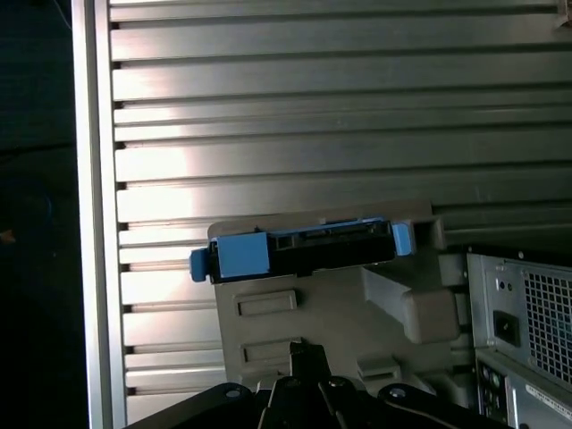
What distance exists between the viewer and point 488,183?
35.0 centimetres

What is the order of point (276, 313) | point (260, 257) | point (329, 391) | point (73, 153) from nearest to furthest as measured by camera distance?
point (329, 391) < point (260, 257) < point (276, 313) < point (73, 153)

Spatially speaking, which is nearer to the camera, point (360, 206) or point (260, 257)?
point (260, 257)

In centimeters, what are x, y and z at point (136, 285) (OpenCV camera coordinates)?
(-14.5, 6.4, 34.0)

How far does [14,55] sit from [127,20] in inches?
44.30

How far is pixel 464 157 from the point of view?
0.350 metres

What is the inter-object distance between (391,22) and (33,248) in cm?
123.4

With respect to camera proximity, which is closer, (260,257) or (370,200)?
(260,257)

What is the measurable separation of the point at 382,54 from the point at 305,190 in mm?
158

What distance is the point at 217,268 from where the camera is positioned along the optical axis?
0.187 m

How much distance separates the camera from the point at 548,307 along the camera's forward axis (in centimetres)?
25.8

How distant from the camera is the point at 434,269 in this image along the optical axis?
1.126 ft

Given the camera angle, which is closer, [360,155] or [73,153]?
[360,155]

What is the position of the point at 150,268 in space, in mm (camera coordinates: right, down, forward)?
(-131, 48, 341)

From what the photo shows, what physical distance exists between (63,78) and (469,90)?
4.078 feet

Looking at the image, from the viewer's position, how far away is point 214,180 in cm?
34.4

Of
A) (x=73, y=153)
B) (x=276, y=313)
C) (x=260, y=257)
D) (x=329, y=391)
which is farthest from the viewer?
(x=73, y=153)

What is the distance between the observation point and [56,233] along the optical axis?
44.22 inches

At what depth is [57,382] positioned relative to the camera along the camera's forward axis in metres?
1.114

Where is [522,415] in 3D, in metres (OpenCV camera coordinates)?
(0.186, 0.154, 0.275)

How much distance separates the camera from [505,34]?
1.159ft

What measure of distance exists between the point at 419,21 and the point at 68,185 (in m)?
1.142

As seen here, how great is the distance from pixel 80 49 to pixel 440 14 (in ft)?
1.174
